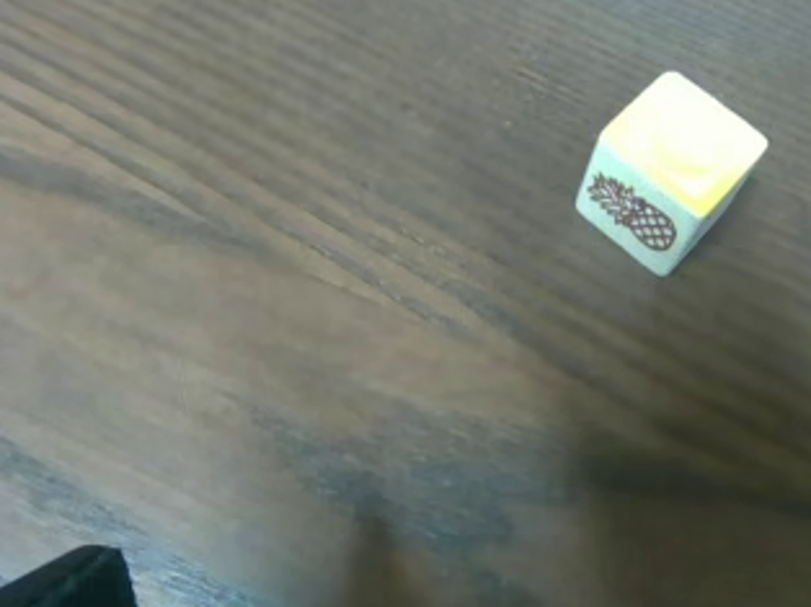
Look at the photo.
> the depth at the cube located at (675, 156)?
18.3 cm, roughly.
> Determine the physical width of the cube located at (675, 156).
Roughly 3.1 cm.
